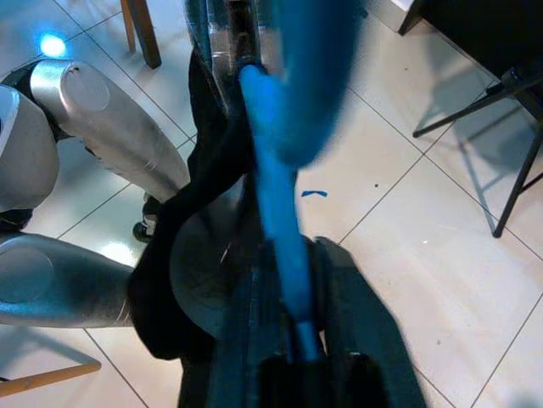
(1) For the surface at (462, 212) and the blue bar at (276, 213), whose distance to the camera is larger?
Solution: The surface at (462, 212).
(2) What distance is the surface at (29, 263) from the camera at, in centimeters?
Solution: About 31.7 cm.
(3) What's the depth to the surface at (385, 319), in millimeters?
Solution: About 72 mm.
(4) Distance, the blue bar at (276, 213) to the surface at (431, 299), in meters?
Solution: About 1.038 m.
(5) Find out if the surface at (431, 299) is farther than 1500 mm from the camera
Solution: No.
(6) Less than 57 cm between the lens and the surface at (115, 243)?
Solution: No.
